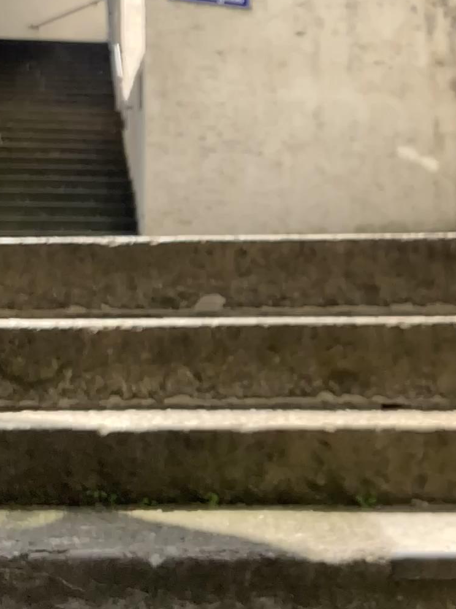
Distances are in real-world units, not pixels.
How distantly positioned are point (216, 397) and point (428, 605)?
685mm

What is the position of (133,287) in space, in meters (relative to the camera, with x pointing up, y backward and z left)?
(0.04, -2.32, 0.22)

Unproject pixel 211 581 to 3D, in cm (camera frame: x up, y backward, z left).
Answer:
(-42, -150, 2)

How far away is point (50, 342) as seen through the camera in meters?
2.08

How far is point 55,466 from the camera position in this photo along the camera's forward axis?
1.79m

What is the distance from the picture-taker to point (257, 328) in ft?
6.79

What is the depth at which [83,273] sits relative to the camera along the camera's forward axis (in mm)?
2330

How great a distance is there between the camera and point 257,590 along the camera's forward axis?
4.91 ft

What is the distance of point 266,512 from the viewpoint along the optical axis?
1721 mm

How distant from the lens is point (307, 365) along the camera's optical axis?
2.05 meters

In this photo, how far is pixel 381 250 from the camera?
7.51 ft

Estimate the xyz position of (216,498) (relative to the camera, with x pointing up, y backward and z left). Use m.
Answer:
(-0.35, -1.79, 0.02)

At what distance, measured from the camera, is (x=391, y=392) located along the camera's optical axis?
204cm
